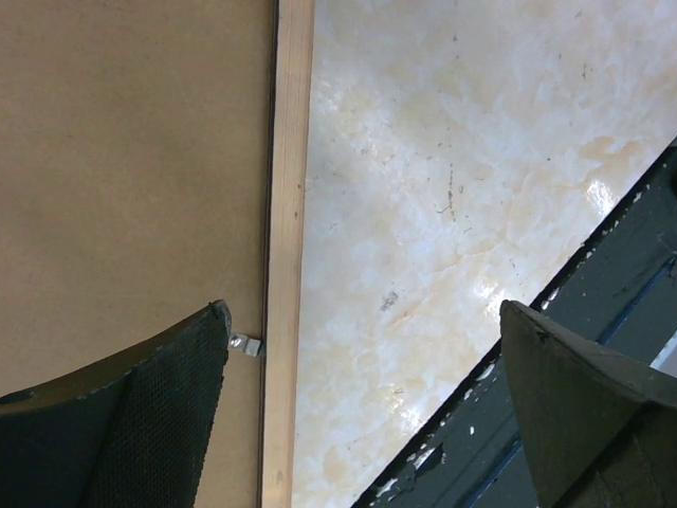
**The spot at pixel column 114, row 482 closer than 10 centimetres to the lens?**
Yes.

**Report the point-to-point distance between the spot at pixel column 363, row 310 and the spot at pixel column 114, row 482. (in centimetres) Leave out the unit.**
17.4

**Which one is closer to the lens, the spot at pixel column 29, row 282 or the spot at pixel column 422, row 23, in this image?**
spot at pixel column 29, row 282

**Judging from the image, how far is the spot at pixel column 637, row 213 from the spot at pixel column 29, row 282? (in centimetres) Leave out the unit.**
34.9

**For this image, determine the depth of the spot at pixel column 585, row 319. (in centimetres) Leave out the unit.**
30.1

**camera to the spot at pixel column 637, row 213 distance pls
(in centimetres) Leave out the unit.**
29.9

**Say the depth of the spot at pixel column 363, row 310. (in centimetres) Leave out the unit.**
24.7

**Depth to the spot at pixel column 398, row 458, please. (in centimetres) Leave out the unit.**
27.5

